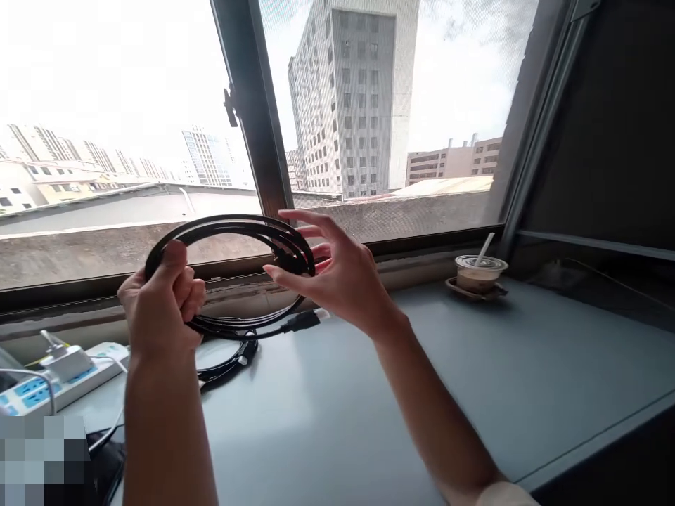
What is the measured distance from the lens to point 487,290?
1.710 feet

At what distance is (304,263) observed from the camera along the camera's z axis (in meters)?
0.205

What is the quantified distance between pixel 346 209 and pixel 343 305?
2.185 m

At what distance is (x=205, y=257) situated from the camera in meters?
1.916

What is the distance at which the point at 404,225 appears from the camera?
2.323 meters

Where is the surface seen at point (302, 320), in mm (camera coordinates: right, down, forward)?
(-34, 84, 206)

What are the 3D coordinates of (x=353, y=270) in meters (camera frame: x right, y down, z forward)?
(0.012, 0.017, 0.168)

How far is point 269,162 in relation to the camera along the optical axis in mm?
415

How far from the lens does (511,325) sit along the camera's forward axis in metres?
0.444

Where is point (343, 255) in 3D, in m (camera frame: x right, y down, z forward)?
(0.004, 0.003, 0.168)

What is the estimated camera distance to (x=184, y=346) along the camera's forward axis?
0.531 feet

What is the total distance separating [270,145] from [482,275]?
0.566 meters

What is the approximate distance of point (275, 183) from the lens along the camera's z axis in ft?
1.430

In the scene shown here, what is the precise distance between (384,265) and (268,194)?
1.205 ft

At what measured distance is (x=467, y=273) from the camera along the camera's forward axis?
53.0 cm
